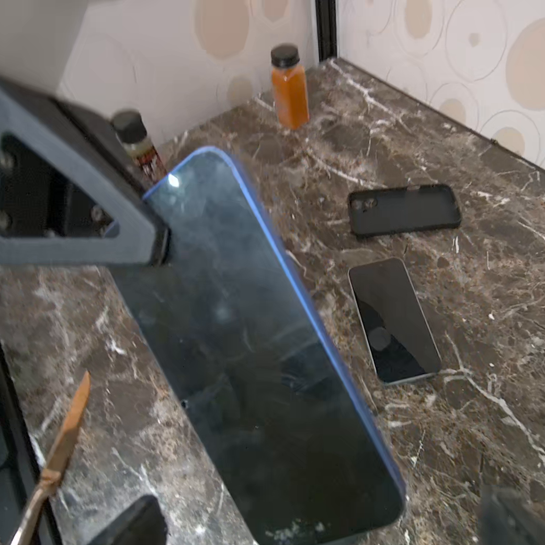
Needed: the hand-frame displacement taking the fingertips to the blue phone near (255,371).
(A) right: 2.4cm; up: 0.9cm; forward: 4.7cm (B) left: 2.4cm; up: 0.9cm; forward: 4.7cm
B
